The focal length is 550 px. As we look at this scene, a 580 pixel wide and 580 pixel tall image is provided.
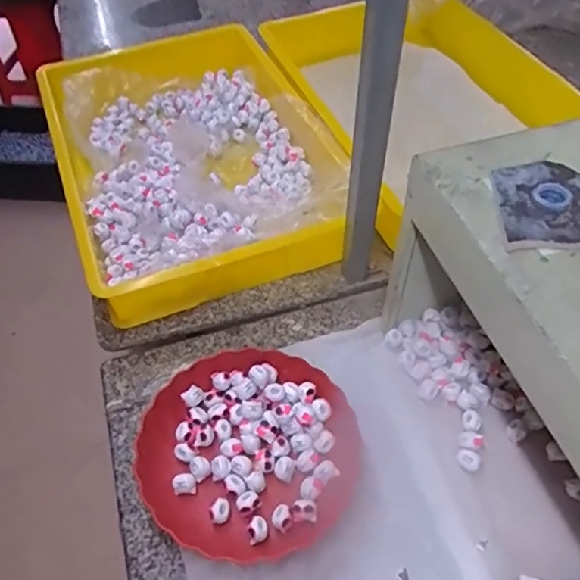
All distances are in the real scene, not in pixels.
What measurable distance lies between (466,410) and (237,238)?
37.2cm

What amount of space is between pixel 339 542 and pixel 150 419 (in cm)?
25.1

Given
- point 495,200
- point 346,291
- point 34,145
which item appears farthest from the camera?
point 34,145

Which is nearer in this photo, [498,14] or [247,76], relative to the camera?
[247,76]

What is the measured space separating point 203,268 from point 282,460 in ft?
0.86

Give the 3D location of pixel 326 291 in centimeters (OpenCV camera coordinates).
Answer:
(5.3, 0.3, 81.1)

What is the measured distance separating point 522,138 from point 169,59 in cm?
78.9

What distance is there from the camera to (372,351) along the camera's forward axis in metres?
0.72

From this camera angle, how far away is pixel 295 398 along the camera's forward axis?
0.67 meters

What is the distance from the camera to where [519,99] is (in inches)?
43.41

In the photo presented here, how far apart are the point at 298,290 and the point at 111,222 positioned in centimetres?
31.3

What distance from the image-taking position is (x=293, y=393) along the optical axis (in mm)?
678

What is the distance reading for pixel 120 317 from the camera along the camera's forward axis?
737mm

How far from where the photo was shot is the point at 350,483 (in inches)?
24.12

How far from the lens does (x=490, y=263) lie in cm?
45.2

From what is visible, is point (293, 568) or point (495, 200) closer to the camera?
point (495, 200)

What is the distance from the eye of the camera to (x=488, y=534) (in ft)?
1.89

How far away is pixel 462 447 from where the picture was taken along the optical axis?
622 millimetres

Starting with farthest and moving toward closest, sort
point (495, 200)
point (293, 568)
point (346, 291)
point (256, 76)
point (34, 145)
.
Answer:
point (34, 145) → point (256, 76) → point (346, 291) → point (293, 568) → point (495, 200)

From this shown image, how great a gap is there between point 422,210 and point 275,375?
270 millimetres

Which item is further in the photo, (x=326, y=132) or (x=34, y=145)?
(x=34, y=145)

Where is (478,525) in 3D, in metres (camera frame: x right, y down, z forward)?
(0.198, 0.247, 0.580)

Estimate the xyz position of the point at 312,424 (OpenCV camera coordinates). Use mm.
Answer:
(26, 158, 643)
